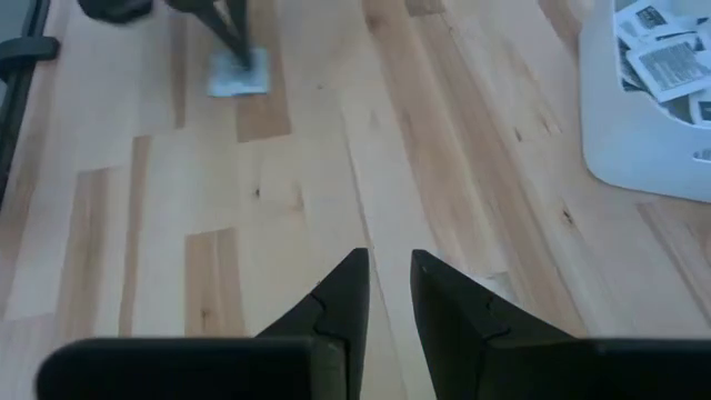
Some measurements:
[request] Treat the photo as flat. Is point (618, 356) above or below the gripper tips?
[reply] Below.
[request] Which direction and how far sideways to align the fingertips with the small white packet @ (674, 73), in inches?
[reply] Right: 9.5 in.
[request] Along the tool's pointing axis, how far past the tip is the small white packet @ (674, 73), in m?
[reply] 0.210 m.
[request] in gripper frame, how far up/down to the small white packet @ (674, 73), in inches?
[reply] Up: 1.9 in.
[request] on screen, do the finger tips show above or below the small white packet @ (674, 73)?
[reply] Below.
